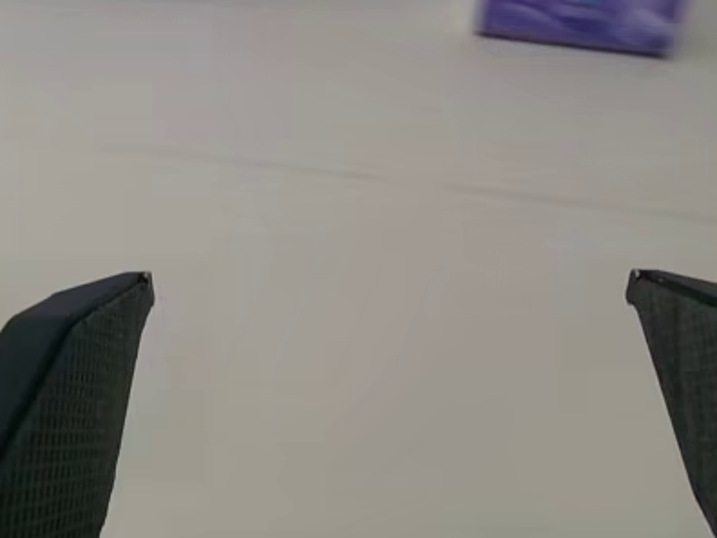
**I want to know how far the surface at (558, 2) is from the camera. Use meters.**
Roughly 0.432 meters.

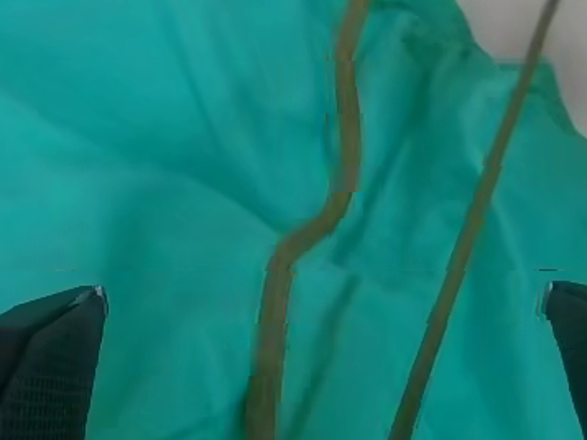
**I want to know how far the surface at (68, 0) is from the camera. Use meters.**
Roughly 0.265 meters.

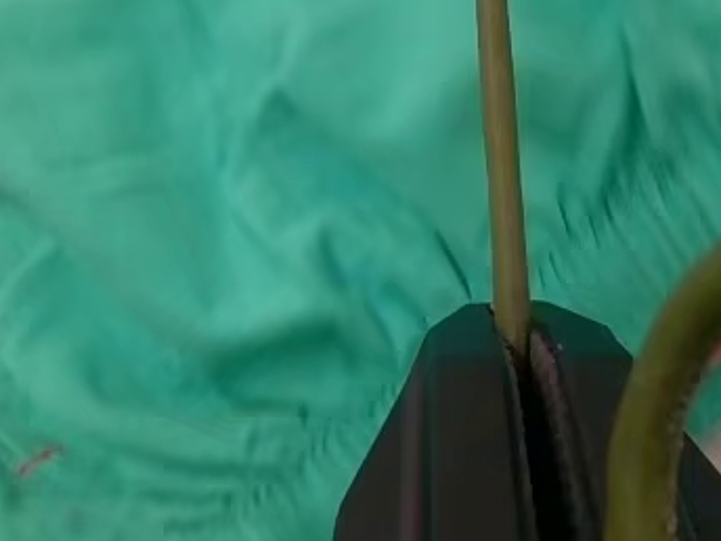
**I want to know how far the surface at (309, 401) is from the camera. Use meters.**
Roughly 0.117 meters.

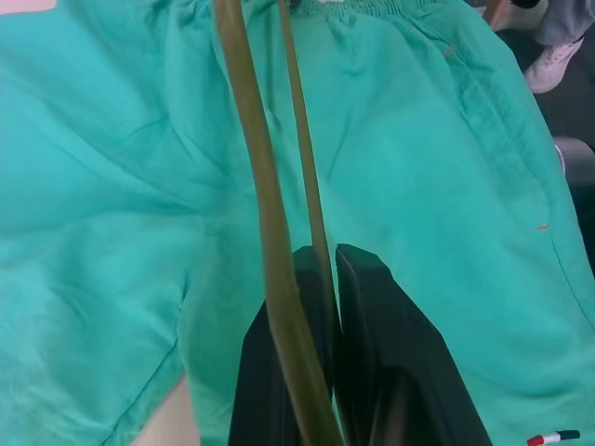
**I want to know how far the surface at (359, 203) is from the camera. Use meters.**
Roughly 0.188 meters.

